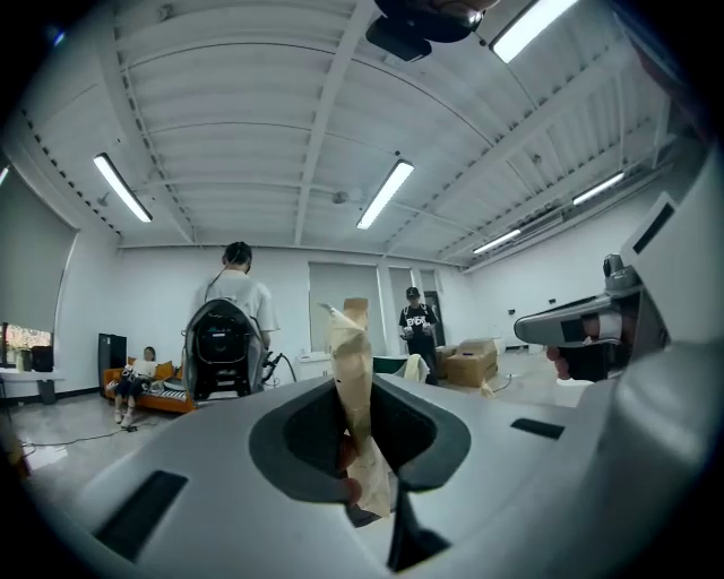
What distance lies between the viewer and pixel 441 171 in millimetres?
1746

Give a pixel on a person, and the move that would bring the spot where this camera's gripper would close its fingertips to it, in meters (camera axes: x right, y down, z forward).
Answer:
(242, 296), offset (-0.580, -0.014, 0.649)

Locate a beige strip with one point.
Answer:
(348,340)

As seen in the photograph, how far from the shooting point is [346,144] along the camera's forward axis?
1382 mm

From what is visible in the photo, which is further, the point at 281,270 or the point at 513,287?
the point at 513,287

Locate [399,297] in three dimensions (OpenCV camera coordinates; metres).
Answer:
(0.940, 0.200, 3.745)

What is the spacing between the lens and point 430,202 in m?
2.334

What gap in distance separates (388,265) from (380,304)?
0.931 meters

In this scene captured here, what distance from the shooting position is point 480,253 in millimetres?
4172

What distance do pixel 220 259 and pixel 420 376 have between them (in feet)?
10.664

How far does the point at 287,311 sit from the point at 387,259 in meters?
2.381

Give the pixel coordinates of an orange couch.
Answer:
[170, 398]

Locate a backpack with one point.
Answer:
(221,340)

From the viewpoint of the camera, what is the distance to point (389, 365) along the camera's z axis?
2408 millimetres

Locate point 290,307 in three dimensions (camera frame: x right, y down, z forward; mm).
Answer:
(-1115, 298, 2707)

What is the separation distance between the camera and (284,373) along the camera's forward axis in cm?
237.2

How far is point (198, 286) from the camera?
2.140m

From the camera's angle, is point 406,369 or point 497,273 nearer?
point 406,369

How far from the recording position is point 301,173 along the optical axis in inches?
65.08

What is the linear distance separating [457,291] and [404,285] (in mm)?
1883

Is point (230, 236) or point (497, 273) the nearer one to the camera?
point (230, 236)
